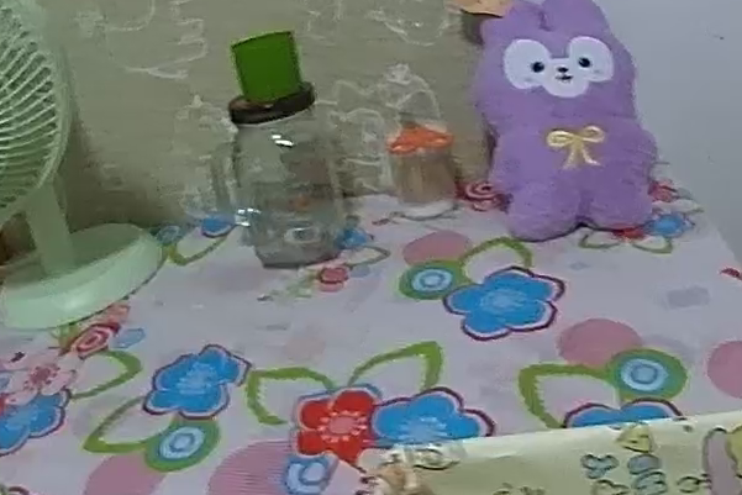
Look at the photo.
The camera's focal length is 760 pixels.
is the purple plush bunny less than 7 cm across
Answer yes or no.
no
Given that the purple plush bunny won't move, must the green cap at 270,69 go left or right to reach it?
right
